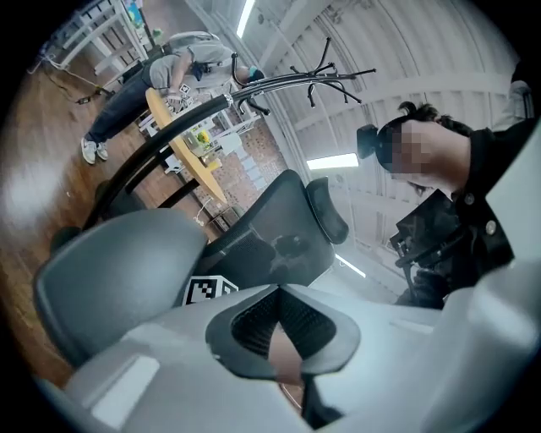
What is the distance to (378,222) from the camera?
6.913 ft

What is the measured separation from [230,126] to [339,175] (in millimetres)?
1947

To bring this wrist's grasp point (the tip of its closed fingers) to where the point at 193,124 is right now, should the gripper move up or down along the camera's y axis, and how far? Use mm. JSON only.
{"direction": "up", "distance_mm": 344}

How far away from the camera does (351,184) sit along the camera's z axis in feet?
7.508

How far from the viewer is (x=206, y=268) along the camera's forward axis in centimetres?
33.9

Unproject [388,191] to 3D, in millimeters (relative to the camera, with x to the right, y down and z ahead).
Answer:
(1838, -439, 1625)

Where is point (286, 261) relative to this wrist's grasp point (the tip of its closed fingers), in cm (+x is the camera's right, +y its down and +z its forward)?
(4.2, 10.9, 35.9)

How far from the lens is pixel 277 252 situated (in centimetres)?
44.7

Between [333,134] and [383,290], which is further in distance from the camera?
[383,290]

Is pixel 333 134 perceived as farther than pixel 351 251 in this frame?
No

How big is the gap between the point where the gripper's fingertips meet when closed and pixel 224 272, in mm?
317

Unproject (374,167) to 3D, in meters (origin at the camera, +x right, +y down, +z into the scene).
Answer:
(1.588, -0.803, 1.626)

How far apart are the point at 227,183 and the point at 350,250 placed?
11.177ft

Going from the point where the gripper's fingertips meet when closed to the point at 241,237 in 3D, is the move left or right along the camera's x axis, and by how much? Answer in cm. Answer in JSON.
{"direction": "left", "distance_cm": 10.6}

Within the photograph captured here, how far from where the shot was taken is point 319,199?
52.3cm

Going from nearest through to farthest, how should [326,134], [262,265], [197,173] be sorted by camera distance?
[262,265] < [197,173] < [326,134]

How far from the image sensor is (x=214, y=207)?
244.2 cm

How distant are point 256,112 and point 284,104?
636 millimetres

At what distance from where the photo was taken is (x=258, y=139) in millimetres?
2511

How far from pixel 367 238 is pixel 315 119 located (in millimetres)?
2740

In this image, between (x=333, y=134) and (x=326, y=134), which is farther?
(x=326, y=134)

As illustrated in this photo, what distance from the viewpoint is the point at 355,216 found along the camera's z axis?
8.482ft

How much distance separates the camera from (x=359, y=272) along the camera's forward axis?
102.96 inches

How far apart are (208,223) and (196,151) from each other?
1799mm

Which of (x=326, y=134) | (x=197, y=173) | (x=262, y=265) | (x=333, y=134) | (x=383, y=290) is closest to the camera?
(x=262, y=265)

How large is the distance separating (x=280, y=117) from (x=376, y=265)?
12.824ft

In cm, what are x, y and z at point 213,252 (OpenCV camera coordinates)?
(-17.3, 9.7, 34.2)
